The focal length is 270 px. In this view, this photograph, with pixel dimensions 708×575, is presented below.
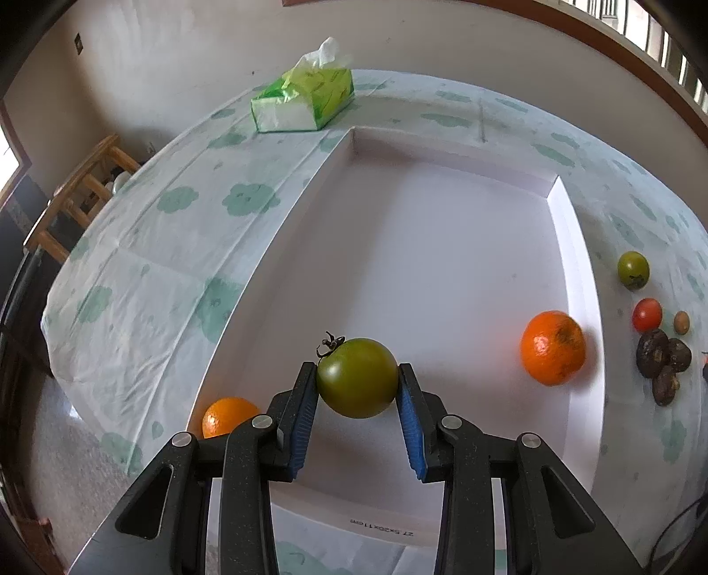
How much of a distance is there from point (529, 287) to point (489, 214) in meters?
0.070

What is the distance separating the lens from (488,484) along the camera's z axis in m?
0.049

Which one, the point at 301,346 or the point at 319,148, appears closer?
the point at 301,346

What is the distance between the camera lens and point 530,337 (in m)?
0.121

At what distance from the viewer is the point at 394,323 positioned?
155 millimetres

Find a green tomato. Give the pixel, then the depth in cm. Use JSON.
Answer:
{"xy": [356, 377], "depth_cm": 10.2}

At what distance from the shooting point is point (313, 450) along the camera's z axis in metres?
0.123

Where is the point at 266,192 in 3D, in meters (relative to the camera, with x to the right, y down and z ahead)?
(-0.082, -0.099, 0.227)

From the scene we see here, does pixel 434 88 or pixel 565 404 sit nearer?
pixel 565 404

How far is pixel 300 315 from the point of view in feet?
0.529

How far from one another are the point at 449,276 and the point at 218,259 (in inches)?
6.67

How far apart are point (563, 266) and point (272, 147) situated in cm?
31.7

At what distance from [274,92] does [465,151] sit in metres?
0.235

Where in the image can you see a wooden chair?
(65, 194)

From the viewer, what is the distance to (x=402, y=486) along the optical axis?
112 millimetres

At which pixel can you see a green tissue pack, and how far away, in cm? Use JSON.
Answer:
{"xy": [305, 102], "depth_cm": 25.0}

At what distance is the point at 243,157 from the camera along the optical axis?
0.267 meters

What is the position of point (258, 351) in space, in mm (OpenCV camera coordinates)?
(-57, 31, 151)

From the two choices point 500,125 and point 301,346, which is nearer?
point 301,346

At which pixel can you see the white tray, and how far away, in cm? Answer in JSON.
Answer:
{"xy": [575, 248], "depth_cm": 15.5}

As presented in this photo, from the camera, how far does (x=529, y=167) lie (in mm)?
194
